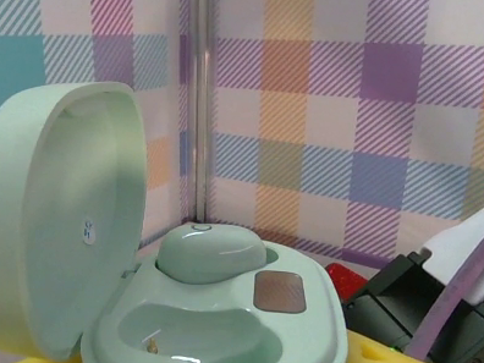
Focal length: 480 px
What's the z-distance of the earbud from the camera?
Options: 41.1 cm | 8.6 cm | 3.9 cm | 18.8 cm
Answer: 8.6 cm
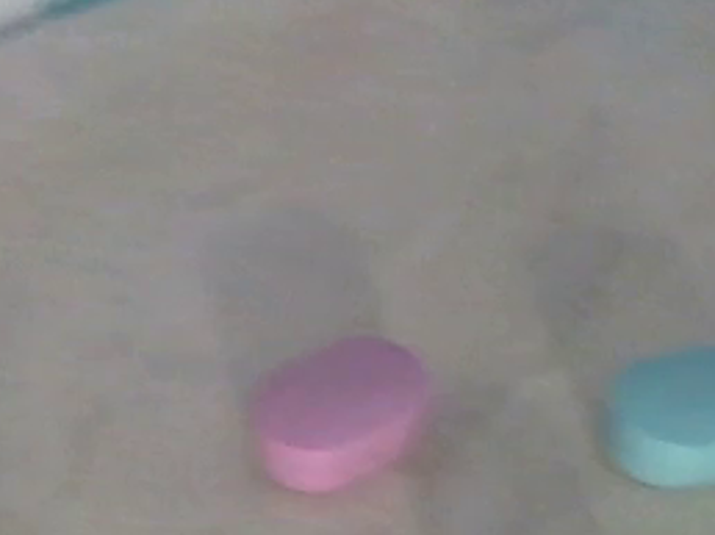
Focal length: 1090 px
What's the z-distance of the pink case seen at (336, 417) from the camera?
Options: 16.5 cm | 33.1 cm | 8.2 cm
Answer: 33.1 cm
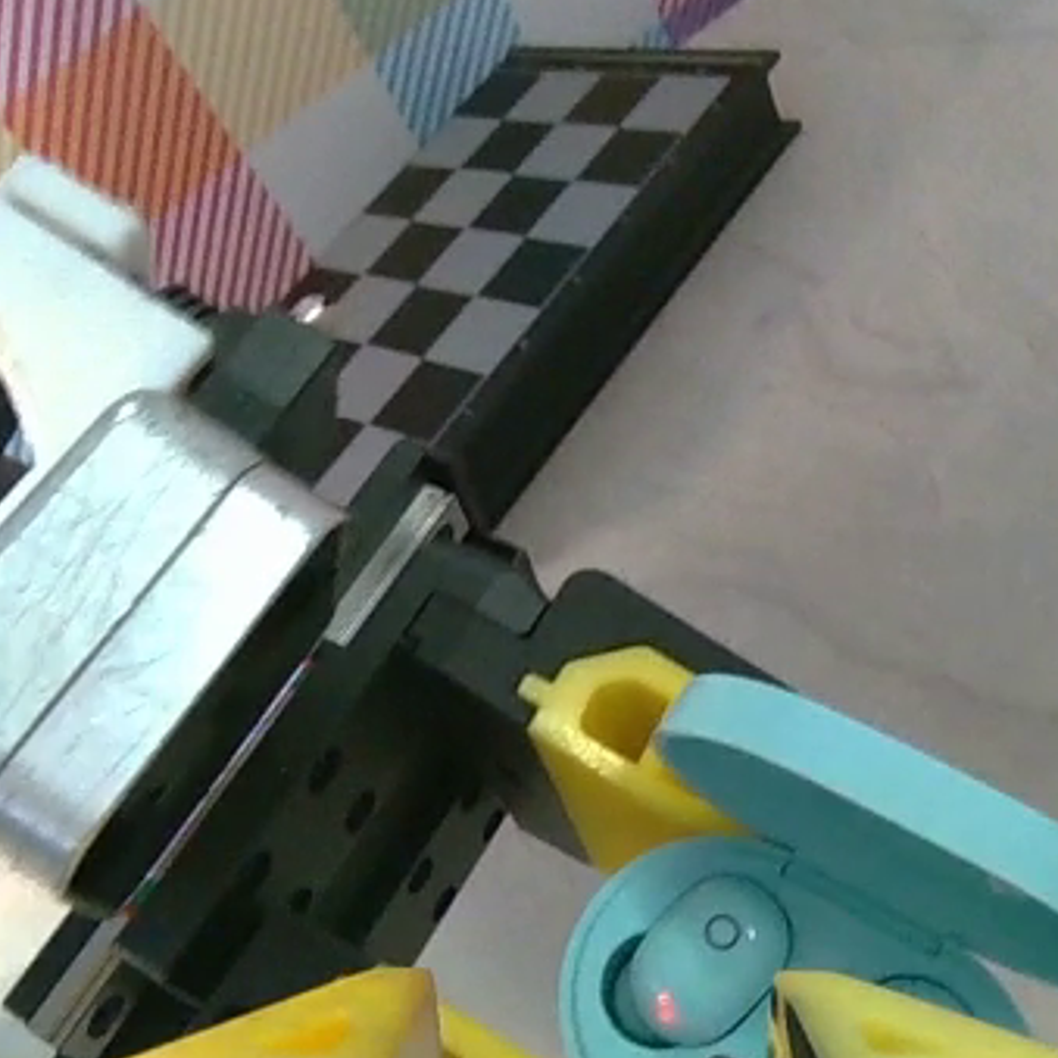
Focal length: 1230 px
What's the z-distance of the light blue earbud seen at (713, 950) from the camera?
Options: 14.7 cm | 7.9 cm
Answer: 14.7 cm
